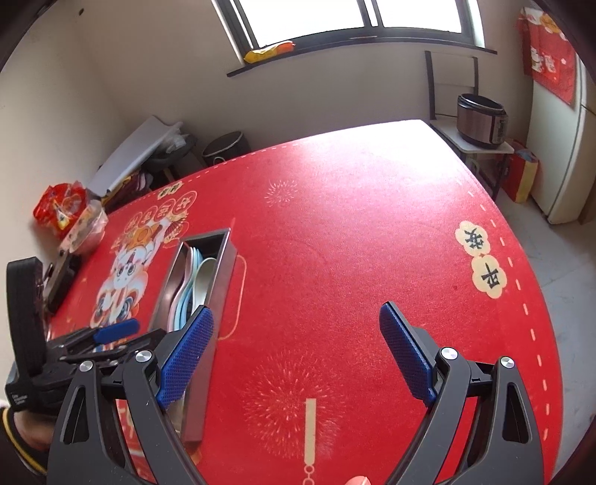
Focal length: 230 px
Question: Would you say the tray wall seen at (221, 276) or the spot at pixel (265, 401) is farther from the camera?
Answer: The tray wall seen at (221, 276) is the farther one.

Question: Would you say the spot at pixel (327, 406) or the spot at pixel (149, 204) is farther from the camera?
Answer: The spot at pixel (149, 204) is the farther one.

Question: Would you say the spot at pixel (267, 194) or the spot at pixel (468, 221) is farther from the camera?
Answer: The spot at pixel (267, 194) is the farther one.

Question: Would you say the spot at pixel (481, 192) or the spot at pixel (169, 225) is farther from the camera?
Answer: The spot at pixel (169, 225) is the farther one.

